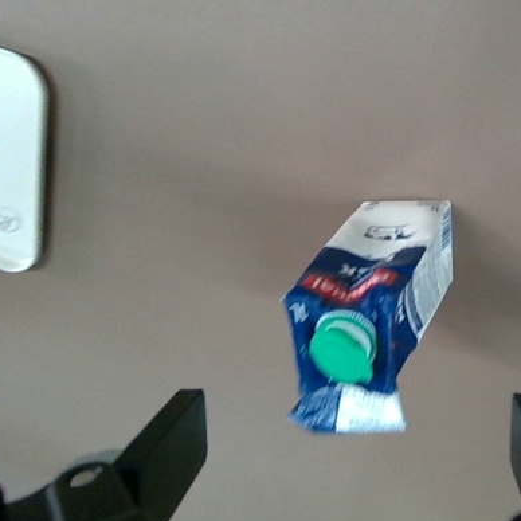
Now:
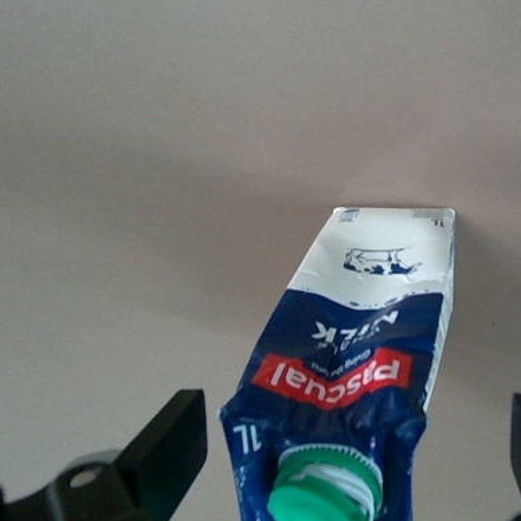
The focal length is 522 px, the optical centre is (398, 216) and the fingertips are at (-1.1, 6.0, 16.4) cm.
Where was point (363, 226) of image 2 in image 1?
[380, 212]
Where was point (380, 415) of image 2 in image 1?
[373, 297]
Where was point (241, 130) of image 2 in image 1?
[291, 149]
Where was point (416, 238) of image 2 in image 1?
[417, 217]
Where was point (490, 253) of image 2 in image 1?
[485, 237]
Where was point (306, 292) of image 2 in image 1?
[337, 248]
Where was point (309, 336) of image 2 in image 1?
[337, 271]
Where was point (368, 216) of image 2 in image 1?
[385, 206]
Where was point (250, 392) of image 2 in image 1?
[299, 289]
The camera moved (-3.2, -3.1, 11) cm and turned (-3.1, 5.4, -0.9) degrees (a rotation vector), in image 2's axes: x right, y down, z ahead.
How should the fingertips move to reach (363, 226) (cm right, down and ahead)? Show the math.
Match in image 1: (380, 212)
Lens distortion: small
With the camera's turn undone = (380, 212) rotated by (3.1, -5.4, 0.9) degrees = (331, 183)
Disparity in y = 183 − 226 = -43 px
Pixels from centre = 183 − 216 = -33 px
Depth = (focal length × move down − pixels from centre × move ahead) / disparity = (522 × (-3.1) − (-33) × 11) / (-43) = (-1618.2 − (-363)) / (-43) = -1255.2 / (-43) = 29.2 cm
Right of the camera = (x − centre x) × depth / focal length = (363 − 398) × 29.2 / 522 = -2.0 cm
Down from the camera = (y − centre y) × depth / focal length = (226 − 216) × 29.2 / 522 = 0.6 cm
Offset = (right, down, depth) − fingertips = (-2.0, 0.6, 29.2) − (-1.1, 6.0, 16.4) = (-0.9, -5.4, 12.8) cm
Would the fingertips close on that exact spot? no
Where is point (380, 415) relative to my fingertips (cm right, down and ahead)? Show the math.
Match in image 1: (373, 297)
Lens distortion: small
With the camera's turn undone = (373, 297) rotated by (3.1, -5.4, 0.9) degrees = (323, 268)
Disparity in y = 268 − 415 = -147 px
Pixels from centre = 268 − 216 = 52 px
Depth = (focal length × move down − pixels from centre × move ahead) / disparity = (522 × (-3.1) − 52 × 11) / (-147) = (-1618.2 − 572) / (-147) = -2190.2 / (-147) = 14.9 cm
Right of the camera = (x − centre x) × depth / focal length = (380 − 398) × 14.9 / 522 = -0.5 cm
Down from the camera = (y − centre y) × depth / focal length = (415 − 216) × 14.9 / 522 = 5.7 cm
Offset = (right, down, depth) − fingertips = (-0.5, 5.7, 14.9) − (-1.1, 6.0, 16.4) = (0.6, -0.3, -1.5) cm
Would the fingertips close on that exact spot? yes
